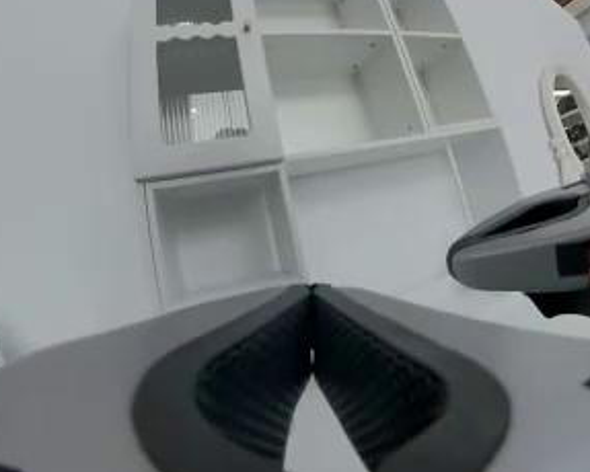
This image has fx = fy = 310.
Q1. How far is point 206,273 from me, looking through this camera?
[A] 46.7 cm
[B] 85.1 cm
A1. [B] 85.1 cm

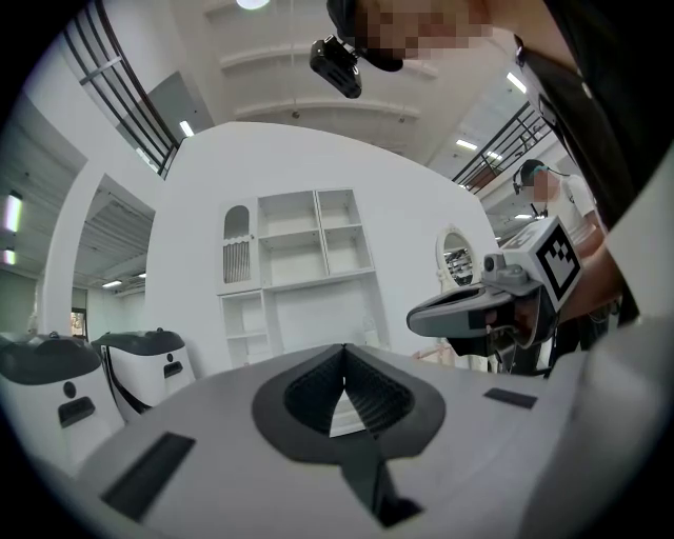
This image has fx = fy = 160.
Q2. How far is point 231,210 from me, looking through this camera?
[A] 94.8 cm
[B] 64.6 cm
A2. [A] 94.8 cm

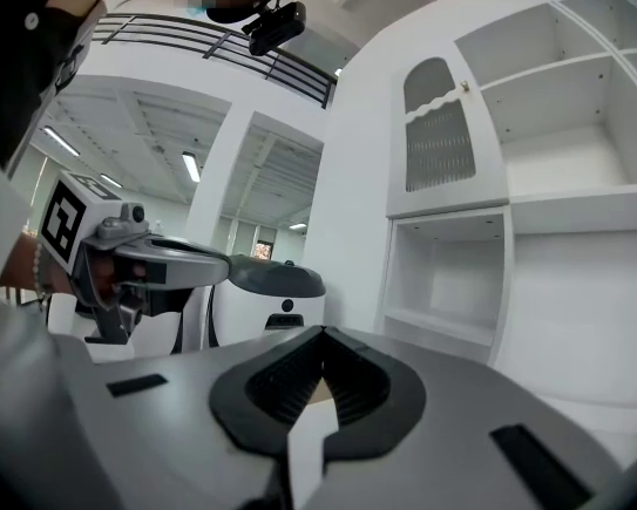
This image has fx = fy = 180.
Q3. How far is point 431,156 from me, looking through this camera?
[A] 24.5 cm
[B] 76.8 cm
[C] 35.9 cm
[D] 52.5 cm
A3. [C] 35.9 cm

